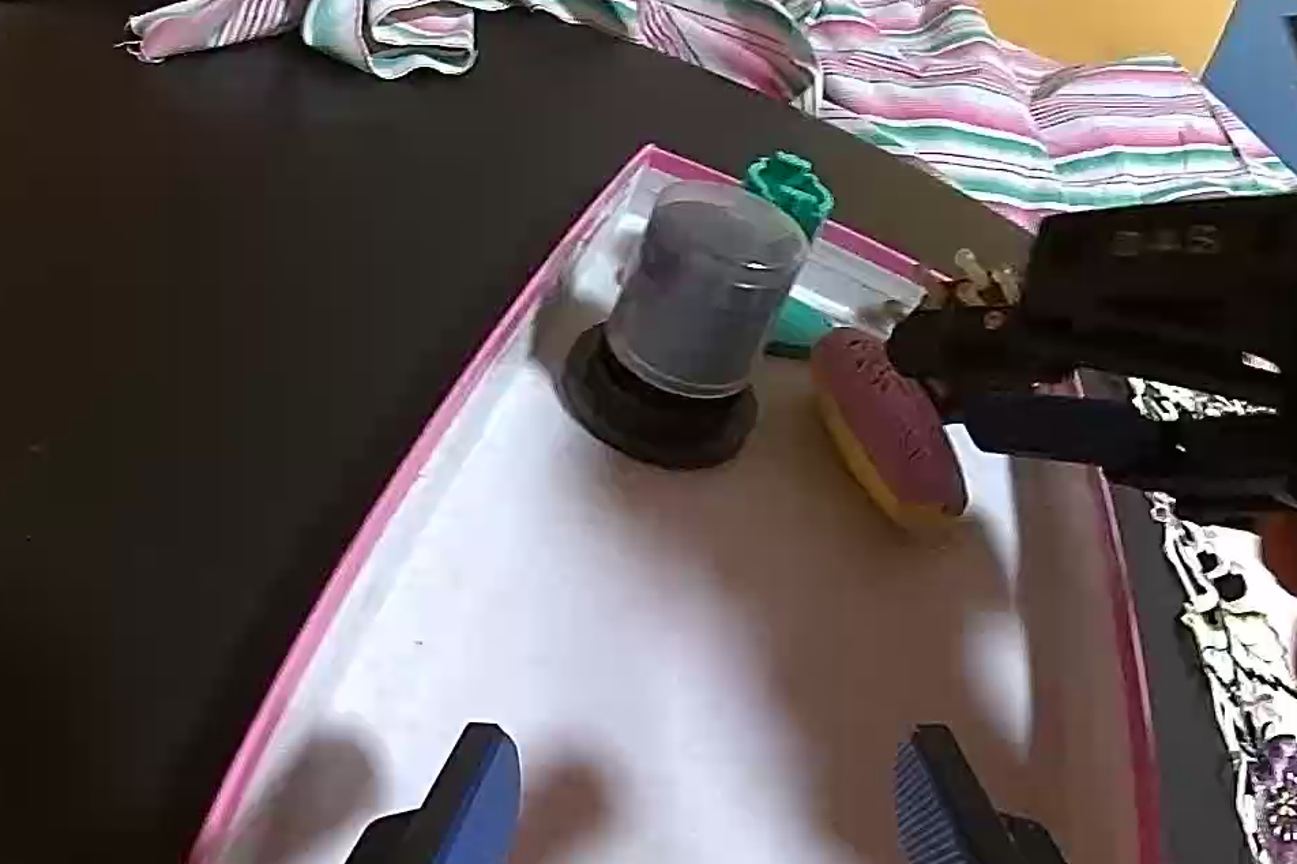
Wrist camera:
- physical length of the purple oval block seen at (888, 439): 2.7 inches
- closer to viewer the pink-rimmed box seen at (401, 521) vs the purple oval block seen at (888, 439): the pink-rimmed box
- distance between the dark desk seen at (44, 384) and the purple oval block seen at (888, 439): 9.6 inches
